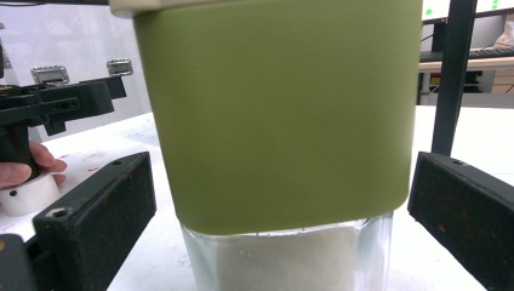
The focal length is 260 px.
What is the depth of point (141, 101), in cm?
185.7
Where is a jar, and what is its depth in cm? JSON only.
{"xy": [279, 109], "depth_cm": 4.9}
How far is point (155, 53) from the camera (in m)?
0.05
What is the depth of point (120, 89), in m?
0.29
